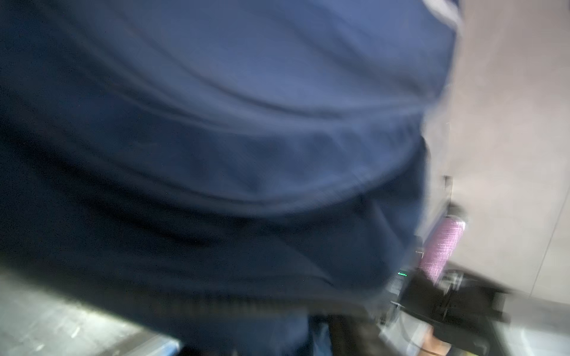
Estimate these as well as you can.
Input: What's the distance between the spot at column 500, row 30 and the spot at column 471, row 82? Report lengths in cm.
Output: Approximately 8.7 centimetres.
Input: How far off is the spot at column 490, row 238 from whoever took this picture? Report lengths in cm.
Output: Roughly 50.9 centimetres from the viewpoint.
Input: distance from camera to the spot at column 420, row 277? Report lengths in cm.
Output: Approximately 34.1 centimetres.
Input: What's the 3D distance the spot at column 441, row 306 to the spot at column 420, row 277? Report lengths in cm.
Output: That's roughly 4.3 centimetres.
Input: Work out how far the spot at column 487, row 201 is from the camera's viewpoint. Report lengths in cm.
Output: Maybe 48.4 centimetres.
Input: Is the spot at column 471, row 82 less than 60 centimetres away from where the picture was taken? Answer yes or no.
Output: yes
